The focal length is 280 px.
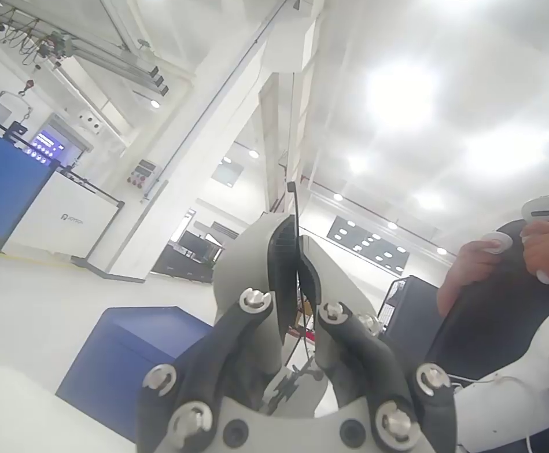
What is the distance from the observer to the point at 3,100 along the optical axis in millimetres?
4188

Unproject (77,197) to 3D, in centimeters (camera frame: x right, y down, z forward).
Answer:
(-251.9, -36.8, 369.0)

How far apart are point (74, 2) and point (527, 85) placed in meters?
8.670

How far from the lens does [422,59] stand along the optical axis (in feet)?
19.829

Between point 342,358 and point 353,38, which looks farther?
point 353,38

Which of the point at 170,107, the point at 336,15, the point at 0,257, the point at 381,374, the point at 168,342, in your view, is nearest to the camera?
the point at 381,374

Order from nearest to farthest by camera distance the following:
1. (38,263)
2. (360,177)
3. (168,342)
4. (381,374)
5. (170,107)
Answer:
(381,374), (168,342), (38,263), (170,107), (360,177)

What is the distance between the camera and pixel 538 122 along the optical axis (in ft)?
18.327

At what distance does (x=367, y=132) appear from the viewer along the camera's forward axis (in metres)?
7.747

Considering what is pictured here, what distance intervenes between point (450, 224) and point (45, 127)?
1043.5 centimetres

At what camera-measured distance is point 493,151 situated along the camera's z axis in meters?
6.423

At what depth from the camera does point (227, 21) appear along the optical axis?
5.503m

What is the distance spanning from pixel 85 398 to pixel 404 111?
8044 mm

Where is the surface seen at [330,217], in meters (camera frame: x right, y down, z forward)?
(2.012, -0.313, 9.827)

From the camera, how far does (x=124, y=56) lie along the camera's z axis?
4.589 meters

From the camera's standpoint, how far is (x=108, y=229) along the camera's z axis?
444.1cm

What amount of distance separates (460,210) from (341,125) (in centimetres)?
441.6

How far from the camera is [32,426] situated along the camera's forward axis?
0.419m

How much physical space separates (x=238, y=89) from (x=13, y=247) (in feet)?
13.937

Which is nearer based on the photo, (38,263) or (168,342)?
(168,342)

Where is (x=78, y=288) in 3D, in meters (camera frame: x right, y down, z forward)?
(-2.224, 0.708, 3.218)

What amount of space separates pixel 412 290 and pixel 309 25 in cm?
587.3

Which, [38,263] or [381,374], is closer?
[381,374]
